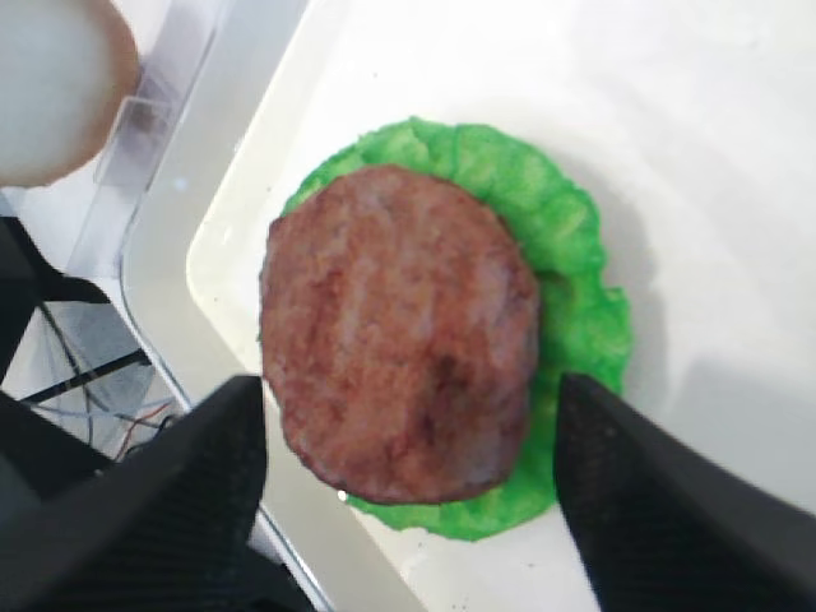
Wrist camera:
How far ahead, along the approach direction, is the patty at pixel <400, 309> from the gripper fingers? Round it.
Still 0.03 m.
